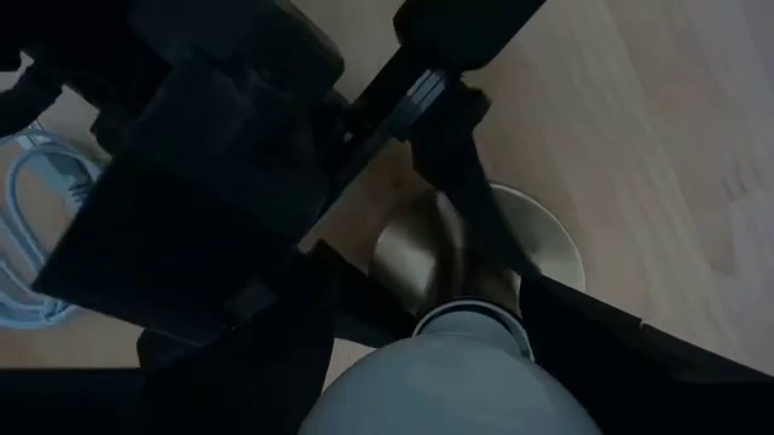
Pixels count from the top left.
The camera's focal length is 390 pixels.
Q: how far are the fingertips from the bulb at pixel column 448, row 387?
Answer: Looks like 4.7 centimetres.
